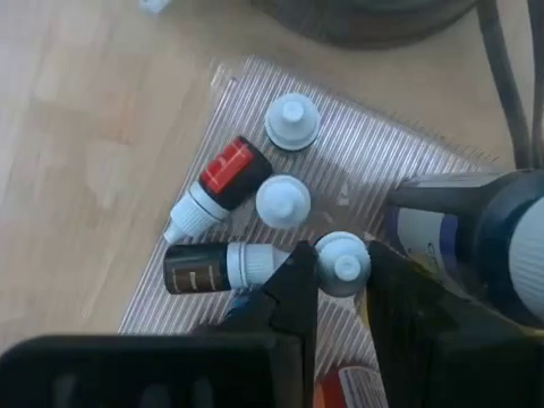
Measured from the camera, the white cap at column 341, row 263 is 9.3 centimeters away.
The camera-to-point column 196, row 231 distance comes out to 14.0 centimeters.
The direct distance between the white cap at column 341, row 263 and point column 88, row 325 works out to 12.3 centimeters.
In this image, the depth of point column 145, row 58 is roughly 15.5 centimeters.
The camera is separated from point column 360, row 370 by 15.4 centimeters.
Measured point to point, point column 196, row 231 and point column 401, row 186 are 8.2 centimeters apart.
